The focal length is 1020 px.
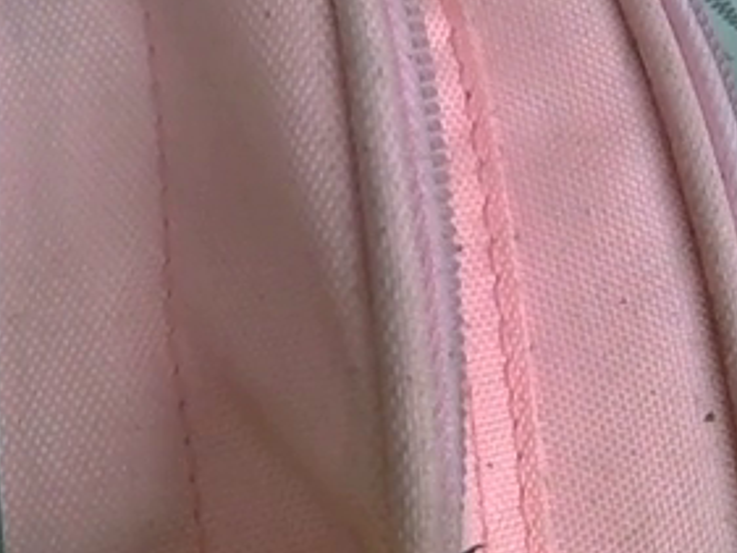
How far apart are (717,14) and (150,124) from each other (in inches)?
14.11

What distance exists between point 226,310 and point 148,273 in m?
0.012

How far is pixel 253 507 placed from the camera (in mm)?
100

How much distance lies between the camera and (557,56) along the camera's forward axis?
10.6 centimetres

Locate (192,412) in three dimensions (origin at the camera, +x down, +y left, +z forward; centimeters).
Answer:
(1.4, 1.8, 10.5)

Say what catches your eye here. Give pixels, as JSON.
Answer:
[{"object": "zip", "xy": [452, 224]}]

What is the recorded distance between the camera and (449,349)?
0.084 metres

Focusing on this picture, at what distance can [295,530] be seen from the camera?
0.317ft

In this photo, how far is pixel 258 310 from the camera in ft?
0.320

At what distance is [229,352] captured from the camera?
0.102m

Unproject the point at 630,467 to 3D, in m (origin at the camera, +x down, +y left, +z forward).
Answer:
(0.019, -0.026, 0.099)

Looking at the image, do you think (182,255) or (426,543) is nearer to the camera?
(426,543)

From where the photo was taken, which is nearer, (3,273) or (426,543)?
(426,543)

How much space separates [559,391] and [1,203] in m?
0.061

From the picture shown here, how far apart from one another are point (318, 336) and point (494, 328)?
19 millimetres

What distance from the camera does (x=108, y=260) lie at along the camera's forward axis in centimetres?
10.8

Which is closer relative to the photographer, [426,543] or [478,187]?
[426,543]

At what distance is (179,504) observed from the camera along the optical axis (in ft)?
0.341
